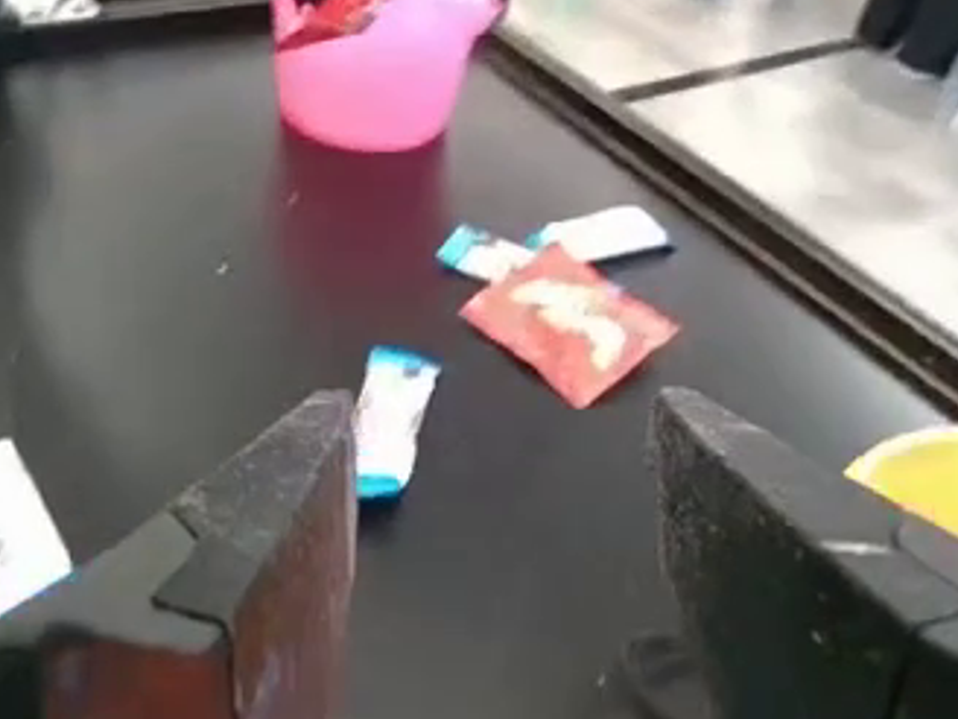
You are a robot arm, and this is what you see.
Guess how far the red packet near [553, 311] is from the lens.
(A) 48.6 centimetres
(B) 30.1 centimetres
A

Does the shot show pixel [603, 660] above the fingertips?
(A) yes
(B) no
B

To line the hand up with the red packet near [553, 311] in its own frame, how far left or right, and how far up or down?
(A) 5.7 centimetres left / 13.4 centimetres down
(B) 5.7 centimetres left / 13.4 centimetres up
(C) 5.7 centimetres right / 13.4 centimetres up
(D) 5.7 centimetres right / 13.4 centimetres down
D

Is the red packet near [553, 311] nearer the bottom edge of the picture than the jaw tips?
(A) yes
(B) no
B

